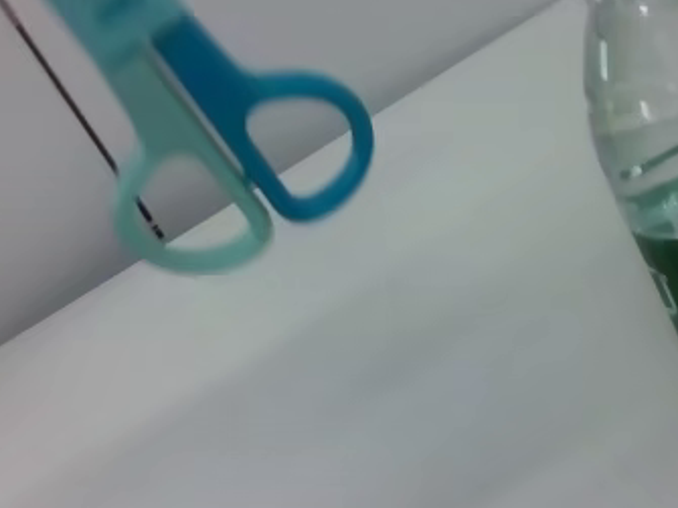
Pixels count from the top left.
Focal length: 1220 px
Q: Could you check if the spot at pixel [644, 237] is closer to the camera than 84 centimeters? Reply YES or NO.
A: YES
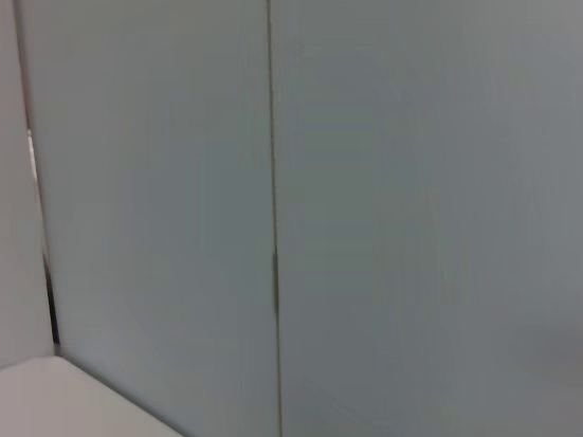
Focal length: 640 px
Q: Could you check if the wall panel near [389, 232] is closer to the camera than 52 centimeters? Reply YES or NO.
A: YES
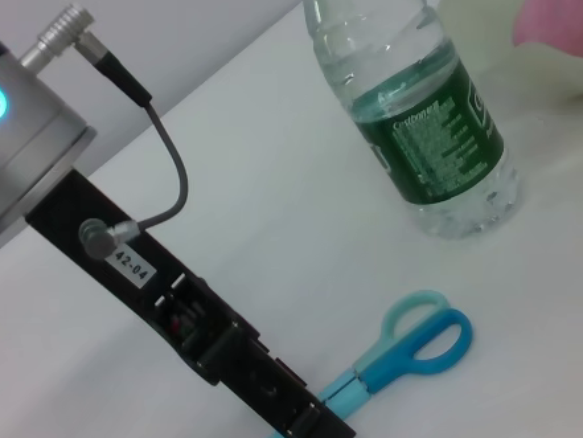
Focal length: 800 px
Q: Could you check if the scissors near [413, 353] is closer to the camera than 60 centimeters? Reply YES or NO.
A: YES
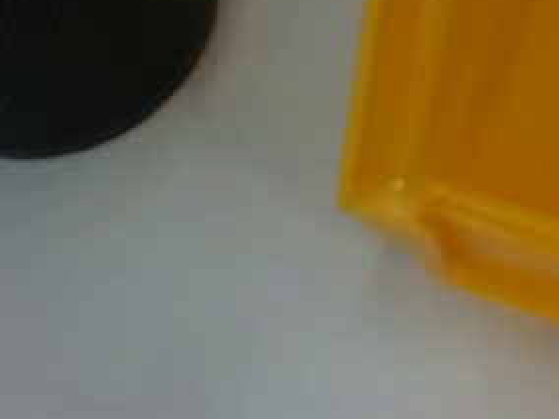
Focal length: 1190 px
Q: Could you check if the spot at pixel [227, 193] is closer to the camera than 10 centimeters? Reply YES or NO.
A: NO
